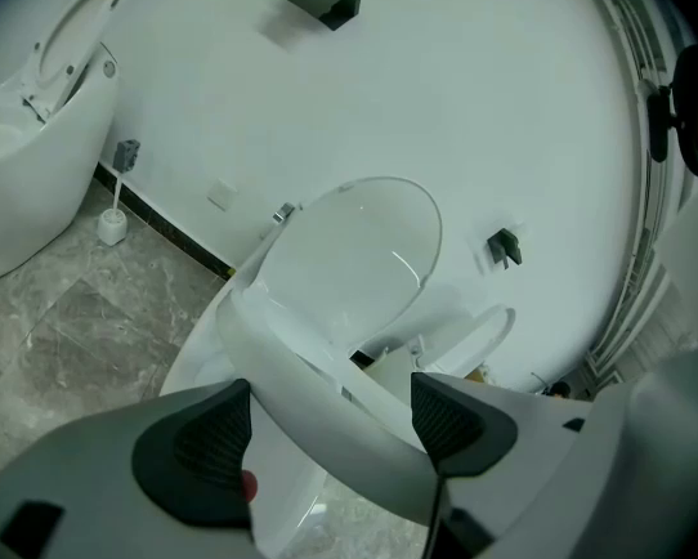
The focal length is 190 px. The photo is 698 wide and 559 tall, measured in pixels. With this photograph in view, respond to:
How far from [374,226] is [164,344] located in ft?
2.361

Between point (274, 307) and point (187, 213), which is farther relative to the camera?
point (187, 213)

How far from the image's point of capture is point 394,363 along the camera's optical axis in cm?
93.6

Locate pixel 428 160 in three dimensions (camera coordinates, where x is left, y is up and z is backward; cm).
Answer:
(-26.9, 39.7, -58.4)

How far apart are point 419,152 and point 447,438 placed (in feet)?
2.363

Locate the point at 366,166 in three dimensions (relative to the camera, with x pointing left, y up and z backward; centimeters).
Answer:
(-6.1, 36.6, -59.0)

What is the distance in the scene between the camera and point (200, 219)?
627 millimetres

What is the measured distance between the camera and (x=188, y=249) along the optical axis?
2.251 ft

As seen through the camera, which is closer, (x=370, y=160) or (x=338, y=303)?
(x=338, y=303)

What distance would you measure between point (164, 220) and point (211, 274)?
0.317 m

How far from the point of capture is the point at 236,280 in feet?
1.302

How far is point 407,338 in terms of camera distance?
1.125m

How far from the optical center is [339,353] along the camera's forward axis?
0.487m

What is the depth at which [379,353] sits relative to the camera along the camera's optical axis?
1199 millimetres

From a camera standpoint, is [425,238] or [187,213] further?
[187,213]

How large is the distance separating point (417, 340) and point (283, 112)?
1064 mm

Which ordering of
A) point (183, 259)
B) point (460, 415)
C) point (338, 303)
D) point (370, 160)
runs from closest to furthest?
1. point (460, 415)
2. point (338, 303)
3. point (370, 160)
4. point (183, 259)

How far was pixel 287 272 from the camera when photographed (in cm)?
40.3

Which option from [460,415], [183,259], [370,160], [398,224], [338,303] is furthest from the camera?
[183,259]

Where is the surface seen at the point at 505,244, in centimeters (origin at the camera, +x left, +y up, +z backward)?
(-68.1, 15.7, -73.7)

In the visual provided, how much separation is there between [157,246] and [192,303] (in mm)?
301

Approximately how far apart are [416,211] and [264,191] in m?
0.502

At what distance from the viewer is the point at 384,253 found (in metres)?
0.425
